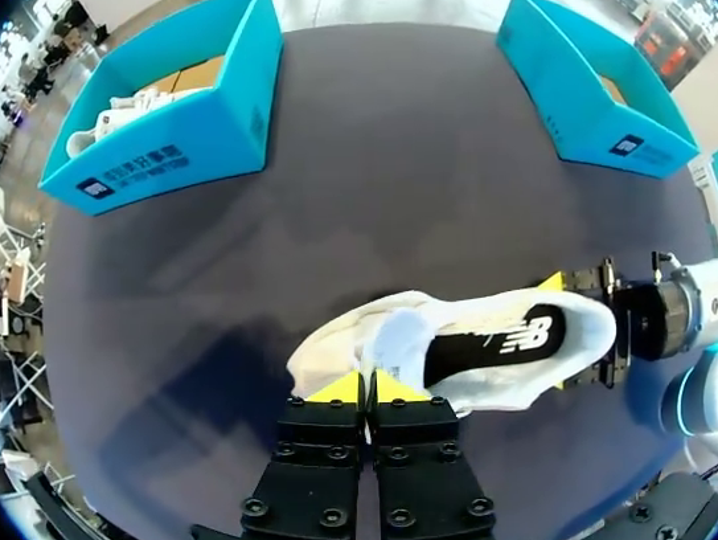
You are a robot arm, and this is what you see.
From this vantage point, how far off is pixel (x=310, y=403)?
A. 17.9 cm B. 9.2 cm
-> B
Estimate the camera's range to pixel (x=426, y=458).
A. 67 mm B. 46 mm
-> A
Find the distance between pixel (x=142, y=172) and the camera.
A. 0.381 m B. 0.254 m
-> B
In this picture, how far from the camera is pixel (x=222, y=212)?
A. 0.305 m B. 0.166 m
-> A
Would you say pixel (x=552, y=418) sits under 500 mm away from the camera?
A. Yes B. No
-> A
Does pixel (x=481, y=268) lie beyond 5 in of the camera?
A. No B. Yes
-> B
